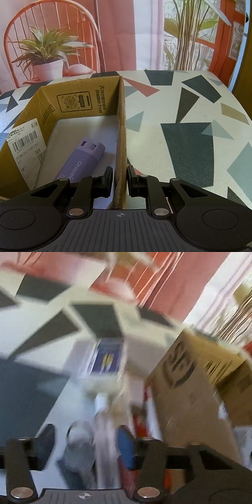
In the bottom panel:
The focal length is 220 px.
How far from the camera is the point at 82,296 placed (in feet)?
1.358

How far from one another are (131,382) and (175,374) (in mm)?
56

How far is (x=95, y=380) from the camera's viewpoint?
23.4 centimetres

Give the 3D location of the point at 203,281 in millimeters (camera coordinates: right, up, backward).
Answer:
(199, 230, -470)

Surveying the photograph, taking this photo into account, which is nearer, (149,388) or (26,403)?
(26,403)

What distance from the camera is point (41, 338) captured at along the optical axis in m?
0.280

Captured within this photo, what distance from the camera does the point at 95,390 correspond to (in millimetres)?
242

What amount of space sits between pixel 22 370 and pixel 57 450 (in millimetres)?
106

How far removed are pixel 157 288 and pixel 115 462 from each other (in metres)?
0.422

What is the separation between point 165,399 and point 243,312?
0.473 metres

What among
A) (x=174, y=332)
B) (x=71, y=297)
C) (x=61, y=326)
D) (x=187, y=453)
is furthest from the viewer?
(x=174, y=332)

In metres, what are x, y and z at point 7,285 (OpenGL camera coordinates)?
(-0.215, 0.177, -0.332)

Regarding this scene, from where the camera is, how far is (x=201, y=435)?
194 millimetres

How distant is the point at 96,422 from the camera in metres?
0.224

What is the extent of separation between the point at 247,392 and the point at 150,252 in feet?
1.097

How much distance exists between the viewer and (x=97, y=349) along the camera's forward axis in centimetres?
26.9

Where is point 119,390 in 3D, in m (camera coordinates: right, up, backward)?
(-0.007, -0.014, -0.242)

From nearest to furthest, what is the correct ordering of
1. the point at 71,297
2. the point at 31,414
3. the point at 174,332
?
the point at 31,414
the point at 71,297
the point at 174,332

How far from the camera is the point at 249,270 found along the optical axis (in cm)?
43.6

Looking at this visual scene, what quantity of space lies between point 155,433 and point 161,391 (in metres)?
0.053

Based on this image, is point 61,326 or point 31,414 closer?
point 31,414

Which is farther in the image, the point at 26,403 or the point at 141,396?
the point at 141,396

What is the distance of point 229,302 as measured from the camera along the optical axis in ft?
1.709
